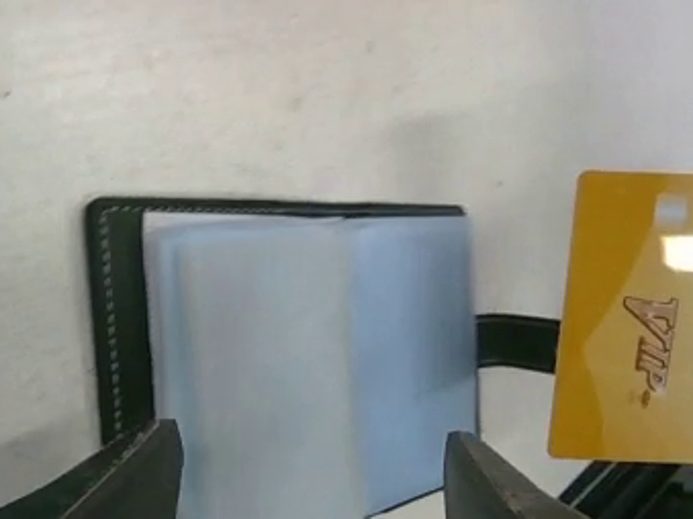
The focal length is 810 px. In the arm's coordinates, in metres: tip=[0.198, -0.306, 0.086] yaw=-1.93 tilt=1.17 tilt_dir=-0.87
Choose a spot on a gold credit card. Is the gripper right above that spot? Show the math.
Gold credit card: pixel (657, 344)
Where the gripper would land: (101, 428)
Error right in the image: about 0.125 m
Error up in the image: about 0.023 m
Image right, in the arm's axes = (cos(yaw), sin(yaw)) = (cos(-1.93), sin(-1.93)) = (-0.352, -0.936)
Image up, in the arm's axes = (-sin(yaw), cos(yaw)) = (0.936, -0.352)
Move = error right * image right + error up * image up = 0.125 * (-0.352, -0.936) + 0.023 * (0.936, -0.352) = (-0.022, -0.125) m
New position = tip + move = (0.198, -0.306) + (-0.022, -0.125) = (0.176, -0.431) m
Length of the move = sqrt((-0.022)^2 + (-0.125)^2) = 0.127 m
Lined up (within 0.02 m)? 0.127 >= 0.02, so no
